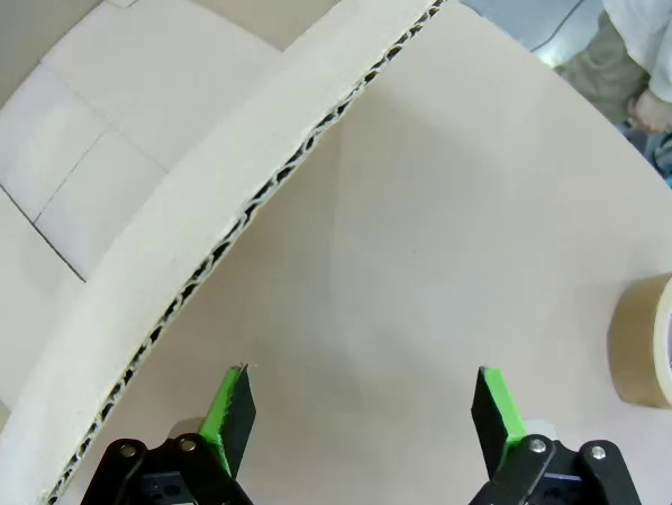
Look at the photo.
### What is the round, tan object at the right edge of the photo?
It is a roll of tape.

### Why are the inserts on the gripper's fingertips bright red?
The coloured parts of the gripper's fingertips are in fact bright green, not red.

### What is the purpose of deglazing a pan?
Deglazing uses liquid to loosen the browned bits from the pan so that their flavour may enrich a sauce.

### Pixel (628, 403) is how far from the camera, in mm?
255 millimeters

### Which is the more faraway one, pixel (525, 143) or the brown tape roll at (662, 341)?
pixel (525, 143)

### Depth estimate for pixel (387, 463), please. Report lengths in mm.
234 millimeters

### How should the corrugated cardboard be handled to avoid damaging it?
It should be held gently and supported without squeezing its corrugated edge, as the fluting can be crushed.

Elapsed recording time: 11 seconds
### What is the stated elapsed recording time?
11 seconds

